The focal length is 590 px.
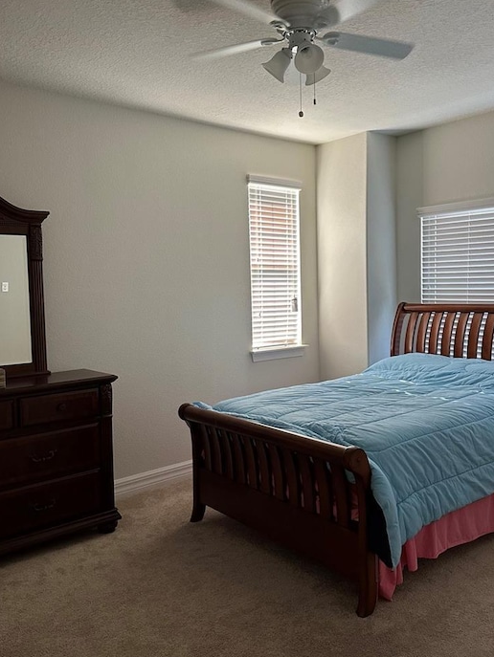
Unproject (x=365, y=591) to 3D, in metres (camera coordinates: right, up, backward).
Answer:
(0.50, -1.11, -2.51)

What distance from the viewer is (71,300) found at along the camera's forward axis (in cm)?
389

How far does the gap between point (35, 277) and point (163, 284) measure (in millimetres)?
986

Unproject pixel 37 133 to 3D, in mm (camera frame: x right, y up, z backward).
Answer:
(-1321, 1235, -3718)

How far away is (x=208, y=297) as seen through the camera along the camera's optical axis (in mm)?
4612

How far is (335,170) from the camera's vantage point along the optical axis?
5.16 m

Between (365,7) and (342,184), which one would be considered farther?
(342,184)

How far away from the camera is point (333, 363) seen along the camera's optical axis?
533 cm

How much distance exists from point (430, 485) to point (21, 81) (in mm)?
3237

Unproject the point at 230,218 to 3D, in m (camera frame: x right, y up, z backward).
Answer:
(-0.13, 0.89, -4.72)

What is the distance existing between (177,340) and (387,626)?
8.34 ft

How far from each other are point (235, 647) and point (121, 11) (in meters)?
2.75

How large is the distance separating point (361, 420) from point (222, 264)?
2117mm

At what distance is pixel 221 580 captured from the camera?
9.42 feet

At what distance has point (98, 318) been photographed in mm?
4018

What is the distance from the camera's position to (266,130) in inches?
187

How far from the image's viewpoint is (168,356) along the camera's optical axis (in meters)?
4.38

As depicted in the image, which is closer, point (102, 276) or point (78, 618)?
point (78, 618)

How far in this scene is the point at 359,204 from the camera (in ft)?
16.3

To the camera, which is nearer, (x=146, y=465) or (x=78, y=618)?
(x=78, y=618)

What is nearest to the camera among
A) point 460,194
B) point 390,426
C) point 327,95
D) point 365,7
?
point 365,7

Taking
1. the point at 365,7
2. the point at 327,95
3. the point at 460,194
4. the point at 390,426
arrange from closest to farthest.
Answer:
the point at 365,7, the point at 390,426, the point at 327,95, the point at 460,194

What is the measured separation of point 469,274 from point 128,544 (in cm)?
317
